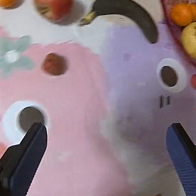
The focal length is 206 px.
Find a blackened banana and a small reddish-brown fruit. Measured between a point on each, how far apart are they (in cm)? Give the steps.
Blackened banana: at (125, 11), depth ≈ 36.6 cm
Small reddish-brown fruit: at (54, 65), depth ≈ 28.6 cm
Difference in the image plane ≈ 15.1 cm
Depth difference = 36.6 - 28.6 = 8.0 cm
Total distance = sqrt(difference in the image plane^2 + depth difference^2) = sqrt(15.1^2 + 8.0^2) = 17.1 cm
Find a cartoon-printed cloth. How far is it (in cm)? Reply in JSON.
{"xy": [72, 114], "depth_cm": 29.4}
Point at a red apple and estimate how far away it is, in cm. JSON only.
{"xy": [53, 5], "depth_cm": 28.8}
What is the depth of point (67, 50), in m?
0.325
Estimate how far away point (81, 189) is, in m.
0.259
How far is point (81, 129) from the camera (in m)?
0.290
